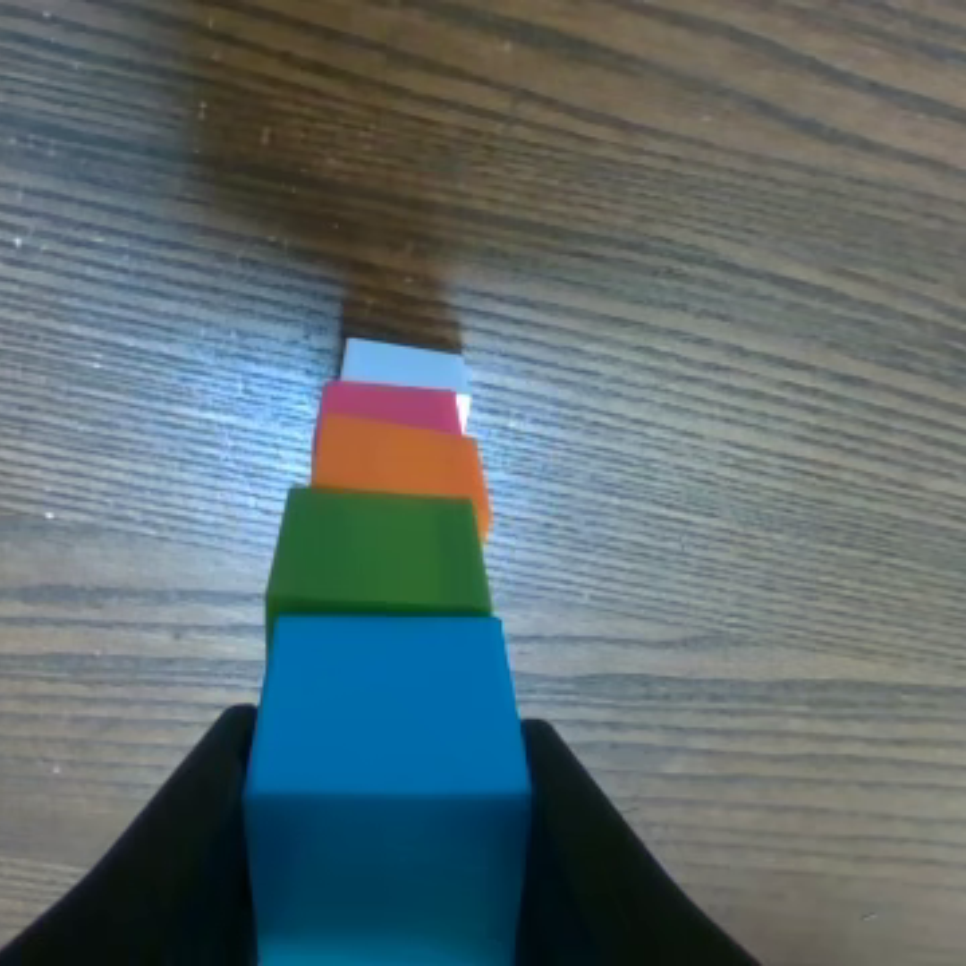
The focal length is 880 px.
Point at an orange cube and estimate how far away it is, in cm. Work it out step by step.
Position in the image: (377, 457)
Endpoints: (318, 439), (485, 490)
Size in the image = sqrt((485 - 318)^2 + (490 - 439)^2) = 175 px
Real size ≈ 2.6 cm
Depth = focal length * real size / size in the image = 880 * 2.6 / 175 = 13.1 cm
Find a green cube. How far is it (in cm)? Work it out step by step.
Position in the image: (377, 554)
Endpoints: (276, 565), (478, 542)
Size in the image = sqrt((478 - 276)^2 + (565 - 542)^2) = 203 px
Real size ≈ 2.5 cm
Depth = focal length * real size / size in the image = 880 * 2.5 / 203 = 10.8 cm
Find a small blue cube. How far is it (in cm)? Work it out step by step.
Position in the image: (390, 774)
Endpoints: (245, 791), (529, 791)
Size in the image = 529 - 245 = 284 px
Real size ≈ 2.5 cm
Depth = focal length * real size / size in the image = 880 * 2.5 / 284 = 7.7 cm
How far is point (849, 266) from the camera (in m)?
0.182
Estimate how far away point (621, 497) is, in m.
0.207
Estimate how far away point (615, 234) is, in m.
0.180
